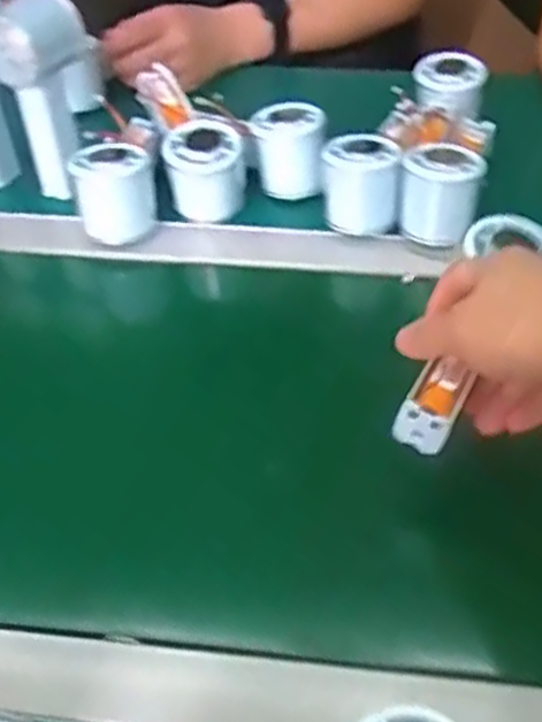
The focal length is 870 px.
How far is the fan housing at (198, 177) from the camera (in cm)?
66.8
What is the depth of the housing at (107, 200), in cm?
65.0
